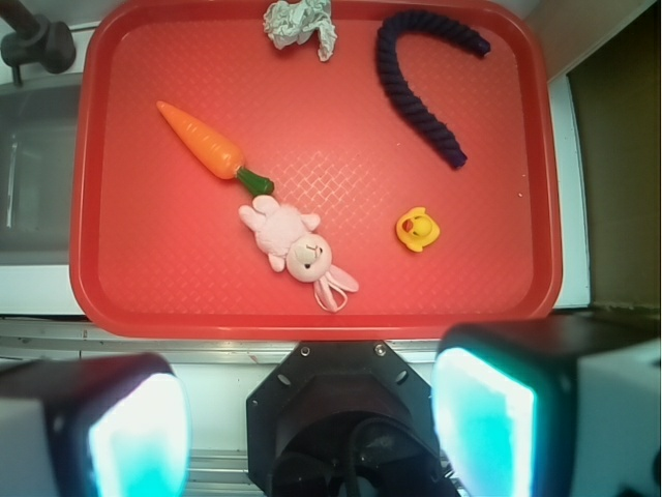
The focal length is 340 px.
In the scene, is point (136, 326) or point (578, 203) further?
point (578, 203)

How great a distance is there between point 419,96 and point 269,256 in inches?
7.62

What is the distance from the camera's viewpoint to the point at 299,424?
0.661 ft

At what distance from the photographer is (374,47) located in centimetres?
30.1

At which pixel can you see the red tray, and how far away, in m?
[156, 279], 0.282 m

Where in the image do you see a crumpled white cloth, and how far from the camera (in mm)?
(300, 23), 269 mm

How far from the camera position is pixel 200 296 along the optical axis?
28.2 cm

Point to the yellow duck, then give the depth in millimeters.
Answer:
(418,228), 263 millimeters

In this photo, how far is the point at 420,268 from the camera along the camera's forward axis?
287mm

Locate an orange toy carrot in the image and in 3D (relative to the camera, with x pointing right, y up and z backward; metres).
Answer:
[206, 147], at (-0.085, 0.084, -0.267)

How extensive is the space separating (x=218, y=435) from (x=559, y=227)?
1.110 feet

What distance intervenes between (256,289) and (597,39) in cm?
33.5

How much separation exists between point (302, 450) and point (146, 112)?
29.3 centimetres

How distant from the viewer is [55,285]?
28.6 centimetres

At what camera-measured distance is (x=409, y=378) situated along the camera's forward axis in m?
0.26

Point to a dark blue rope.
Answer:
(398, 93)

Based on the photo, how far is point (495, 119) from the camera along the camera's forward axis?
300 millimetres

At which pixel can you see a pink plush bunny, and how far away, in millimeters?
(296, 249), 255 millimeters

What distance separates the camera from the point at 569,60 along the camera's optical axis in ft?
0.87

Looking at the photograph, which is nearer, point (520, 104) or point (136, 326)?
point (136, 326)

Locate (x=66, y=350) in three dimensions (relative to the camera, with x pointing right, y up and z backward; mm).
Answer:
(-216, -85, -283)

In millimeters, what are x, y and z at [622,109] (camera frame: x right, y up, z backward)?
(262, 123, -260)

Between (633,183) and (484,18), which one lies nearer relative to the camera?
(633,183)
